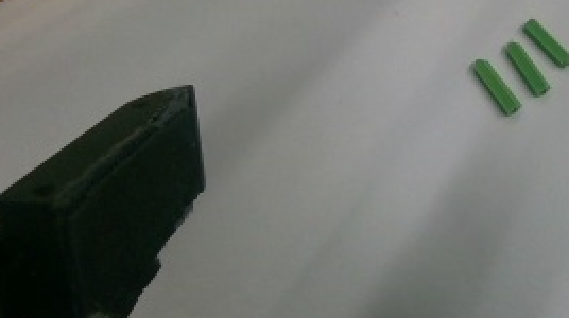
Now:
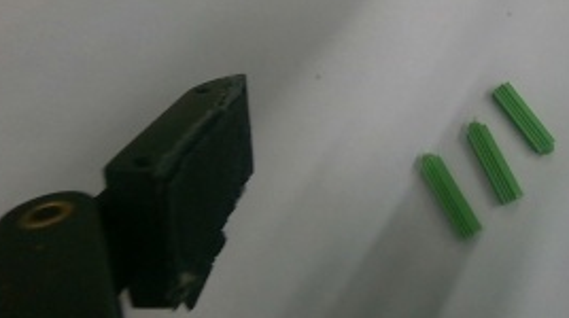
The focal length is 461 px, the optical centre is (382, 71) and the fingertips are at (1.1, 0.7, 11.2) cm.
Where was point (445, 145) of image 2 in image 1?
[491, 55]
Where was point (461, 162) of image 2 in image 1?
[503, 67]
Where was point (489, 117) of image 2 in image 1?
[522, 41]
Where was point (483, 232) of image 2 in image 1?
[522, 111]
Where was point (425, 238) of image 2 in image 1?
[475, 118]
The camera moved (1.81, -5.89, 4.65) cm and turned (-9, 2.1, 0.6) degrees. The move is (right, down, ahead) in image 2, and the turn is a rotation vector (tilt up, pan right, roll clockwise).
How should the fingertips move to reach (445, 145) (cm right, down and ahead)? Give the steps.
In image 1: (491, 55)
Lens distortion: small
With the camera's turn undone = (491, 55) rotated by (9, -2.1, -0.6) degrees = (475, -19)
Disparity in y = -19 − 145 = -164 px
Pixels from centre = -19 − 71 = -90 px
Depth = (focal length × move down − pixels from centre × move ahead) / disparity = (461 × (-5.89) − (-90) × 4.65) / (-164) = (-2715.29 − (-418.5)) / (-164) = -2296.79 / (-164) = 14.0 cm
Right of the camera = (x − centre x) × depth / focal length = (445 − 382) × 14.0 / 461 = 1.9 cm
Down from the camera = (y − centre y) × depth / focal length = (145 − 71) × 14.0 / 461 = 2.2 cm
From the fingertips = (right, down, depth) − fingertips = (1.9, 2.2, 14.0) − (1.1, 0.7, 11.2) = (0.8, 1.5, 2.8) cm
Would closing now pinch that exact spot? no
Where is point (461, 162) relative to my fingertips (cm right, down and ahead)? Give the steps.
In image 1: (503, 67)
Lens distortion: small
With the camera's turn undone = (503, 67) rotated by (9, -2.1, -0.6) degrees = (486, -7)
Disparity in y = -7 − 162 = -169 px
Pixels from centre = -7 − 71 = -78 px
Depth = (focal length × move down − pixels from centre × move ahead) / disparity = (461 × (-5.89) − (-78) × 4.65) / (-169) = (-2715.29 − (-362.7)) / (-169) = -2352.59 / (-169) = 13.9 cm
Right of the camera = (x − centre x) × depth / focal length = (461 − 382) × 13.9 / 461 = 2.4 cm
Down from the camera = (y − centre y) × depth / focal length = (162 − 71) × 13.9 / 461 = 2.7 cm
From the fingertips = (right, down, depth) − fingertips = (2.4, 2.7, 13.9) − (1.1, 0.7, 11.2) = (1.3, 2.0, 2.7) cm
Would closing now pinch that exact spot? no
